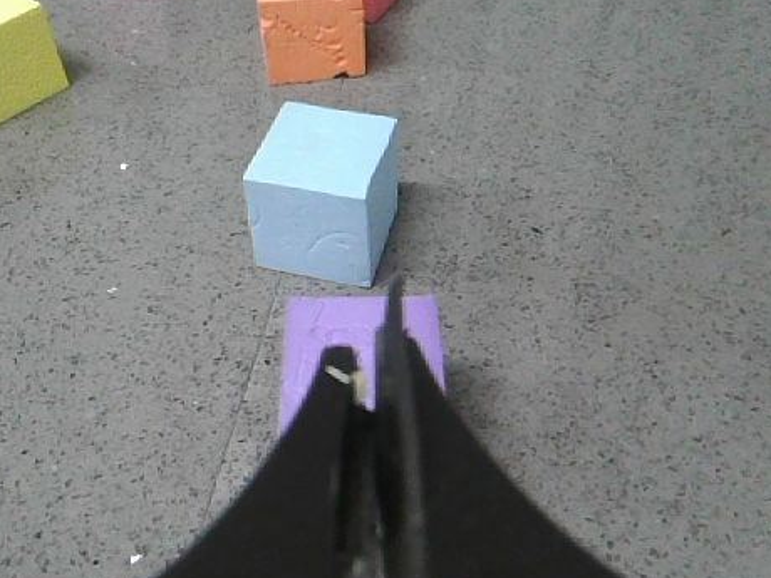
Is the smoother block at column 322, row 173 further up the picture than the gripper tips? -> yes
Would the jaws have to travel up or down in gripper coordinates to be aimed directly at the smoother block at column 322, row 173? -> down
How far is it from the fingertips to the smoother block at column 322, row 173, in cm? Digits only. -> 26.0
